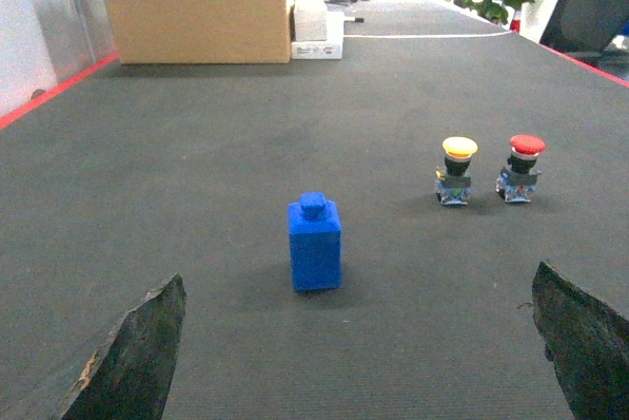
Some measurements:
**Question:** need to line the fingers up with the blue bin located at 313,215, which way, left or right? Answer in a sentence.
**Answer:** To grasp the blue bin located at 313,215, the jaws have to slide left.

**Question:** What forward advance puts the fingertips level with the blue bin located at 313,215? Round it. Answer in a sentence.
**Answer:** Measured along the approach axis, the fingertips are short of the blue bin located at 313,215 by 0.24 metres.

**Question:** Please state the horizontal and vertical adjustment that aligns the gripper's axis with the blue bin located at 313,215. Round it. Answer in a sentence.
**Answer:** In the end effector's frame, pointing the fingers straight at the blue bin located at 313,215 calls for a shift of 0.01 metres to the left and 0.14 metres down.

